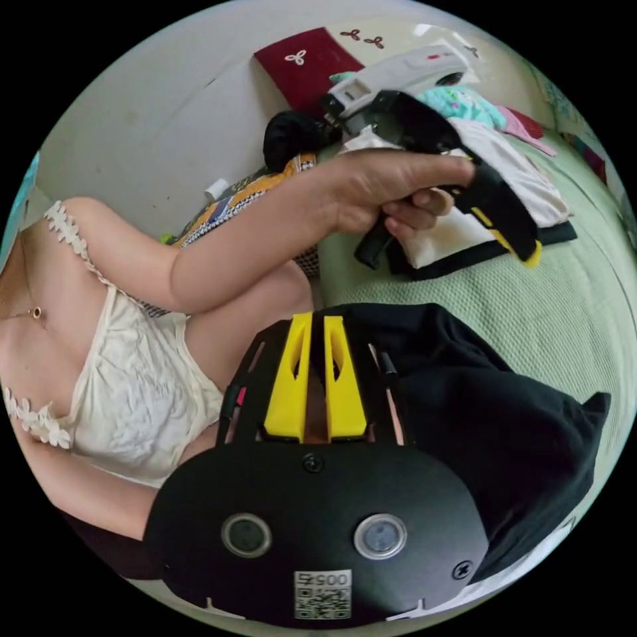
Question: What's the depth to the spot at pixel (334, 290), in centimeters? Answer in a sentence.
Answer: The spot at pixel (334, 290) appears at a camera distance of 26.0 centimeters.

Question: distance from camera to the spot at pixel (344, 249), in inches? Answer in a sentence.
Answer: The distance from the camera to the spot at pixel (344, 249) is 10.5 inches.

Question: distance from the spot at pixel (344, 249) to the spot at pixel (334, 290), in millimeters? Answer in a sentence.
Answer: Going straight from the spot at pixel (344, 249) to the spot at pixel (334, 290) covers 66 millimeters.

